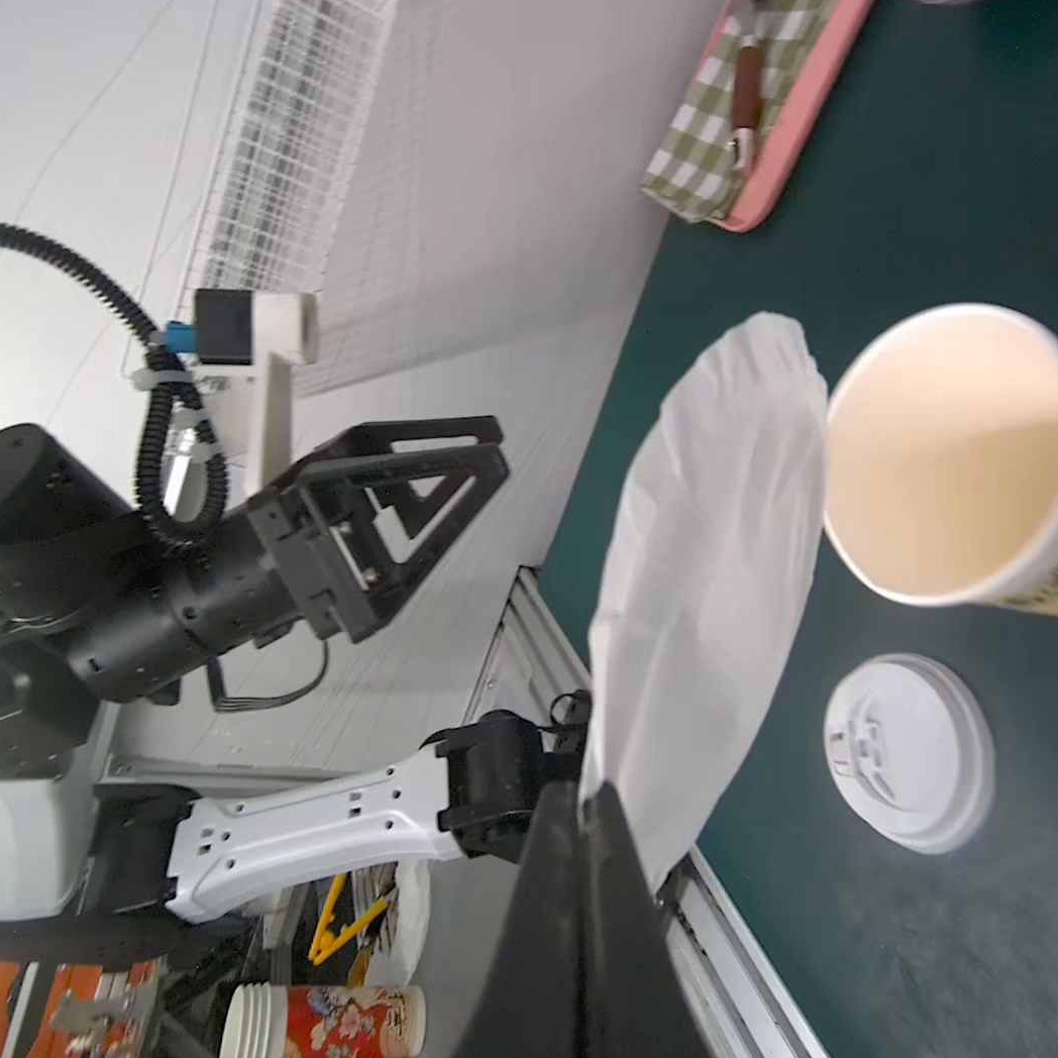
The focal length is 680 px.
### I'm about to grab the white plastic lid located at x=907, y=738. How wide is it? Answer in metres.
0.081 metres

